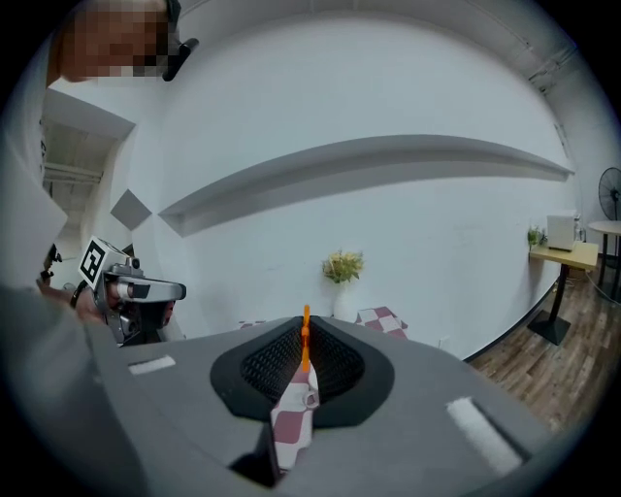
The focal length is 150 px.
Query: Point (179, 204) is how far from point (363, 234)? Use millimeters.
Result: 941
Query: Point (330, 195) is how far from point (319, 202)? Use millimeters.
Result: 57
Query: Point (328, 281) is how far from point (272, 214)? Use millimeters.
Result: 418
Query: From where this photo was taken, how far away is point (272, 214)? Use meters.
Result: 0.678
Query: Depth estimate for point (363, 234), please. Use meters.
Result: 0.635
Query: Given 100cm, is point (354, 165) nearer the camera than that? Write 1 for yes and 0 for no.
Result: 1
